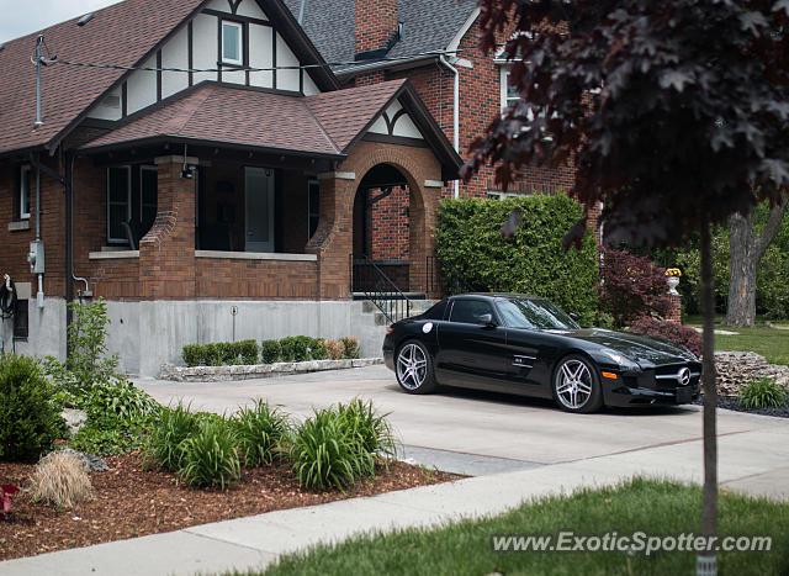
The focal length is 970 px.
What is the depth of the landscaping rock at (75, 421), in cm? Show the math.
Edges: (65, 408), (77, 432)
True span ≈ 25.7 cm
Span in pixels = √((77 − 65)² + (432 − 408)²) = 27 px
Distance from the camera = focal length × true span / span in pixels = 970 × 25.7 / 27 = 923.3 cm
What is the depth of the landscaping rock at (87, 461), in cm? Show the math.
Edges: (63, 451), (107, 463)
True span ≈ 37.9 cm
Span in pixels = √((107 − 63)² + (463 − 451)²) = 46 px
Distance from the camera = focal length × true span / span in pixels = 970 × 37.9 / 46 = 799.2 cm
